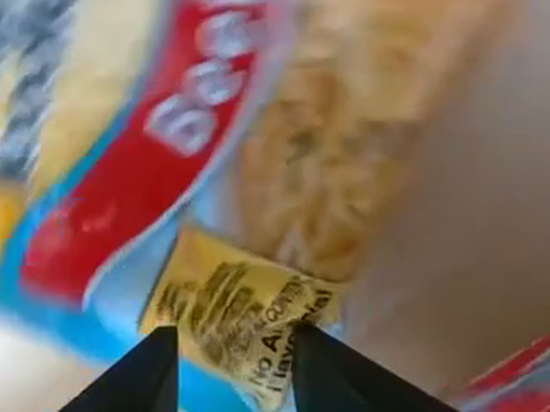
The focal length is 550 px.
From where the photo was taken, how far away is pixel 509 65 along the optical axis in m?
0.129

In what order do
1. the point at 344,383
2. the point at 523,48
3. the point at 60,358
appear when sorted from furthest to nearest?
the point at 60,358
the point at 523,48
the point at 344,383

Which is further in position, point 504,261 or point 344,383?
point 504,261

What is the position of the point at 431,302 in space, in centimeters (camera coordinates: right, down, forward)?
(3.6, 2.3, 13.7)

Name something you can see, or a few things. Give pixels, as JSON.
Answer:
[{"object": "wrapper", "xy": [232, 322]}]

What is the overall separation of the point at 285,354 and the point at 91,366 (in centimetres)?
6.6

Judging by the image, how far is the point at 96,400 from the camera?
0.222 feet

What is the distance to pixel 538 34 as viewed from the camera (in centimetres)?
12.7

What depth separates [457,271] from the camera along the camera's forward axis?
0.136m

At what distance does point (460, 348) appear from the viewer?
13.8 cm

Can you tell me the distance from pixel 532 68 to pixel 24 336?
0.146 m

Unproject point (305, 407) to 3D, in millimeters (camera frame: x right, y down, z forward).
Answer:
(5, 35, 95)

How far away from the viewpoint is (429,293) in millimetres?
137

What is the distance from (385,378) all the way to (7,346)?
12.1 cm

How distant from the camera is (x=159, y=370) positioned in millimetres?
80

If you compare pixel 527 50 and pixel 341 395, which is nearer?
pixel 341 395

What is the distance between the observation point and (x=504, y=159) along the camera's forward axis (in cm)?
13.2
